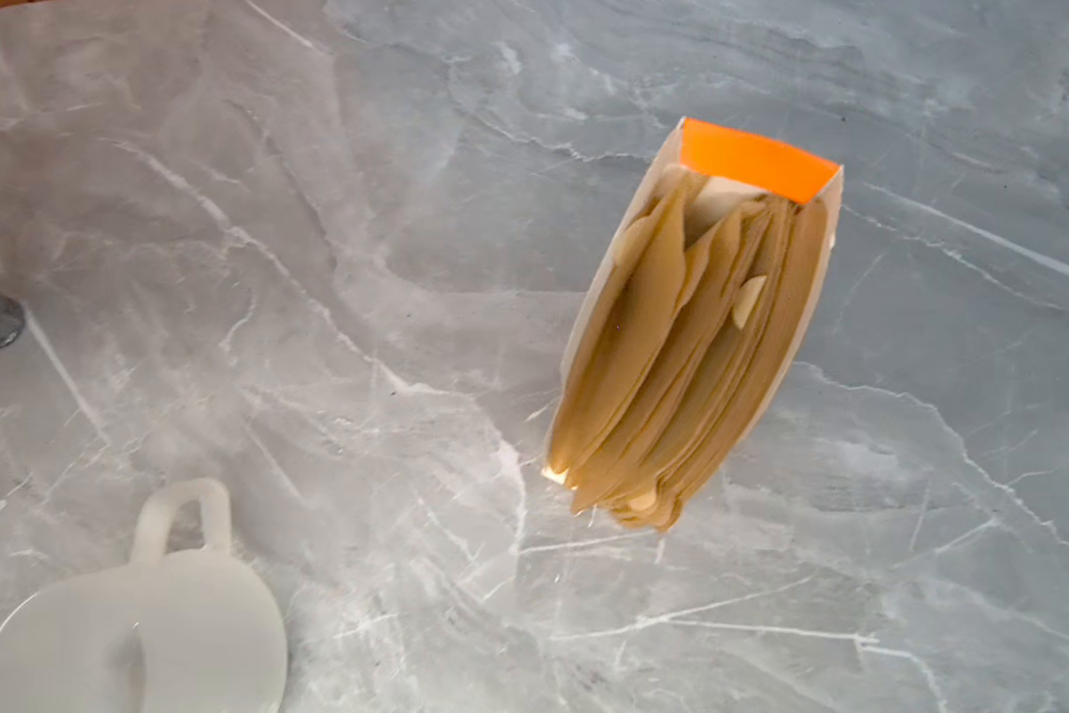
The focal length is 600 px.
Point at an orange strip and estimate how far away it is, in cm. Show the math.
Position in the image: (721, 152)
Opposite edges: (683, 139), (825, 183)
Size in pixels = √((825 − 683)² + (183 − 139)²) = 149 px
True size ≈ 4.9 cm
Depth = focal length × true size ÷ size in pixels = 600 × 4.9 ÷ 149 = 19.7 cm
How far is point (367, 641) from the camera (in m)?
0.290
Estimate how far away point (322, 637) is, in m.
0.294
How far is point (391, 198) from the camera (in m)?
0.355
